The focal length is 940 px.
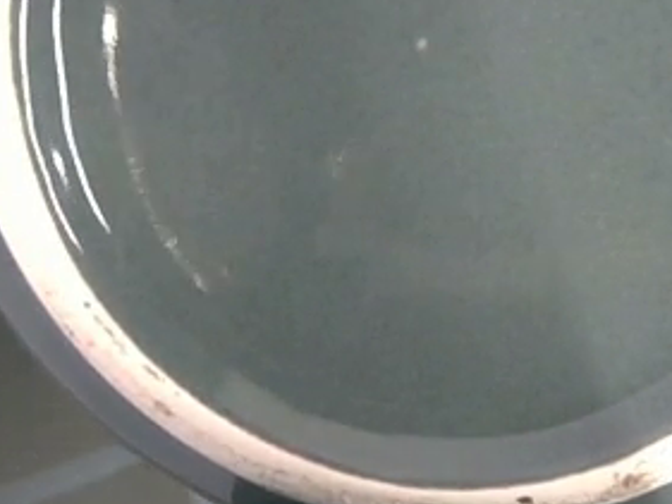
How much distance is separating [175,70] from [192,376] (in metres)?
0.023

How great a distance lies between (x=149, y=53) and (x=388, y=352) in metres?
0.029

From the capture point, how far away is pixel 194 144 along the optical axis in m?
0.075

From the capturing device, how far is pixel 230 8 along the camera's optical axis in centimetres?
7.3

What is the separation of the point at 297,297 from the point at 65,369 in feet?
0.062

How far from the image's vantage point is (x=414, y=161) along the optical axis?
0.072 m

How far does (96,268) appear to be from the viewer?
0.075 meters

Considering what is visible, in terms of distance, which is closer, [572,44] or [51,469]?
[572,44]

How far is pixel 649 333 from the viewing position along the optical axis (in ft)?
0.231

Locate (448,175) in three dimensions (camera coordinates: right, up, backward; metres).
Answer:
(0.009, 0.006, -0.071)

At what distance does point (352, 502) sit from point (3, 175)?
0.119ft

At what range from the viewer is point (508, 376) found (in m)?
0.072

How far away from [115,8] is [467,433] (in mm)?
42

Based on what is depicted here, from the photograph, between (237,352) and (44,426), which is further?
(44,426)

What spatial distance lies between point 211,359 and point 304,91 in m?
0.022

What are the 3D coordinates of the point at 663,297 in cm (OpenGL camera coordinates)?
(2.5, -0.3, -7.0)

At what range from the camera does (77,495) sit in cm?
32.2

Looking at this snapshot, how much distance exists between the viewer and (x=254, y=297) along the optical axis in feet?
0.247

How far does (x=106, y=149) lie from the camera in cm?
7.5

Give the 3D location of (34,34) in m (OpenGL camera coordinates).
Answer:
(-0.022, 0.016, -0.073)
